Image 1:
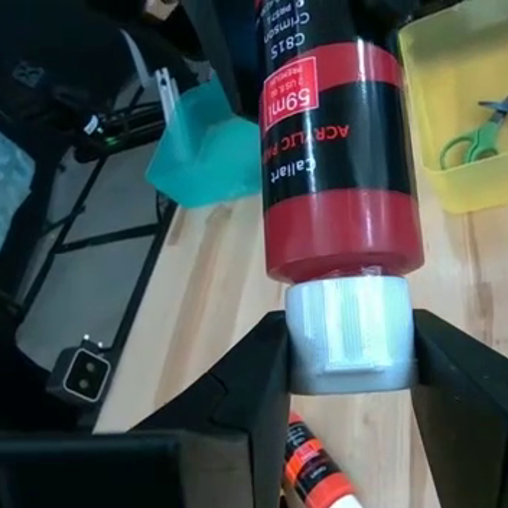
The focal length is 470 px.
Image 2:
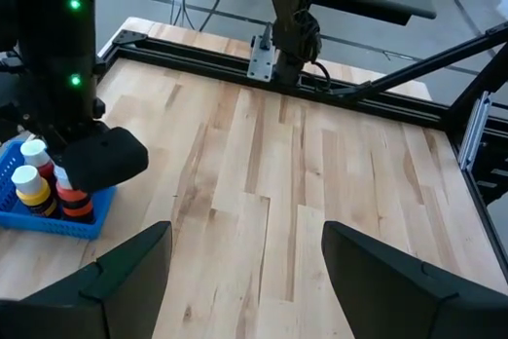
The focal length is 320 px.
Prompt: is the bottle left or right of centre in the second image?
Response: left

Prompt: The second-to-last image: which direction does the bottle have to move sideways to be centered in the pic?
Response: left

